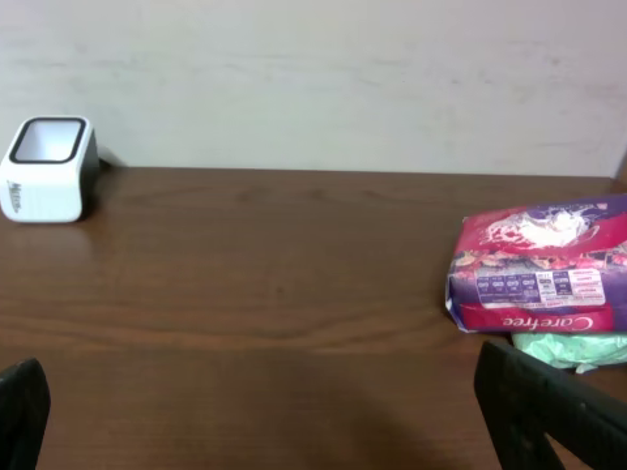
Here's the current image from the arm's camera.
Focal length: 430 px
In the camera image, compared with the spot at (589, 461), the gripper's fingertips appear higher.
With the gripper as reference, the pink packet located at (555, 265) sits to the right.
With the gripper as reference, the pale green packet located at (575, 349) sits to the right.
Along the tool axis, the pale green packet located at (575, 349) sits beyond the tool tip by 0.17 m.
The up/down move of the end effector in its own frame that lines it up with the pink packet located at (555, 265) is 0.07 m down.
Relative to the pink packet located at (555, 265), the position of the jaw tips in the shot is lower.
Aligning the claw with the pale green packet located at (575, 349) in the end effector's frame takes 0.23 m to the right and 0.13 m down.
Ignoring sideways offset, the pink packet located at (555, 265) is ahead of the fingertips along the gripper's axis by 0.18 m.
